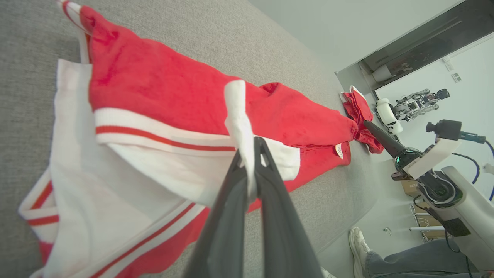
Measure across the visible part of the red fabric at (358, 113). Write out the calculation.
Actual span ≈ 19.0 cm
Edge pixels: (351, 92), (373, 153)
Span in the image = sqrt((373 - 351)^2 + (153 - 92)^2) = 65 px
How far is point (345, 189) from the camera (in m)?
0.36
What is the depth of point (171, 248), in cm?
11.6
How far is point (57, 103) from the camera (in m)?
0.11
